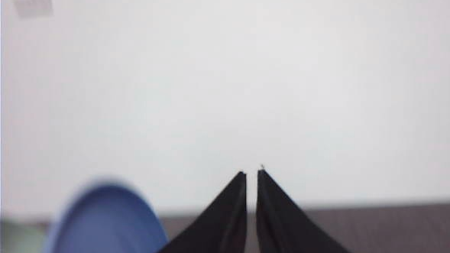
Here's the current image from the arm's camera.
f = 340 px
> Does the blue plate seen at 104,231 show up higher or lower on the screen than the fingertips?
lower
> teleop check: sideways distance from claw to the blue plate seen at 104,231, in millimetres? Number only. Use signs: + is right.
-159
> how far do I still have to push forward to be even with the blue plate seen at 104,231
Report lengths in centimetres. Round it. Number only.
20
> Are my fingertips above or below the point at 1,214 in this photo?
above
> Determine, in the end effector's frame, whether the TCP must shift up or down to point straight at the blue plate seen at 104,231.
down
